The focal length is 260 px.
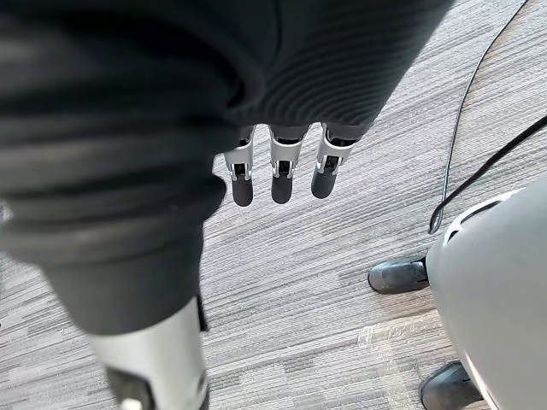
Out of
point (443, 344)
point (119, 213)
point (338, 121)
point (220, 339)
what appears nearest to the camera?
point (119, 213)

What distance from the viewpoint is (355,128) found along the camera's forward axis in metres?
0.105

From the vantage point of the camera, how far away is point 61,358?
79.6 cm

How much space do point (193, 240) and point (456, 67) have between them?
0.706 m

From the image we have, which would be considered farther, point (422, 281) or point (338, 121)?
point (422, 281)

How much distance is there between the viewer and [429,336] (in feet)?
1.577

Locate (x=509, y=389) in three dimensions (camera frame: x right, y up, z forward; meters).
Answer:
(0.161, -0.115, 0.167)

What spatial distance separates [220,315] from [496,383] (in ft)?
1.787

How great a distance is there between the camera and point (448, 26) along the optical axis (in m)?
0.556

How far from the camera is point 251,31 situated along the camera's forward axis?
0.144 feet

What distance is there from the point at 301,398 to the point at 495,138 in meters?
0.645

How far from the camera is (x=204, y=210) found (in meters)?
0.063

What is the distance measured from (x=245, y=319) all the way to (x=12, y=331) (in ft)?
3.025

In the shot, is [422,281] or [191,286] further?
[422,281]

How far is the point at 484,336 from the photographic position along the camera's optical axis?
18.3 cm

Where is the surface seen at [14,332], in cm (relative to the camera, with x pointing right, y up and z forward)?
(-88.8, -41.5, 89.9)

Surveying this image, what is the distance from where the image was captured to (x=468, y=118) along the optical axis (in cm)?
51.6

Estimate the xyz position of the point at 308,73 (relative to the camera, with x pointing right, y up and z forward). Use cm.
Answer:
(1.0, 3.4, 6.2)

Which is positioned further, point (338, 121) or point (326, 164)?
point (326, 164)

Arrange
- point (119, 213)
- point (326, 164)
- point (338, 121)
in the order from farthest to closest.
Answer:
point (326, 164), point (338, 121), point (119, 213)

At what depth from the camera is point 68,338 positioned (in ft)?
2.615

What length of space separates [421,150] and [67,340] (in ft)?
3.614

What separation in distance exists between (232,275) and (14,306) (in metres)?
0.893
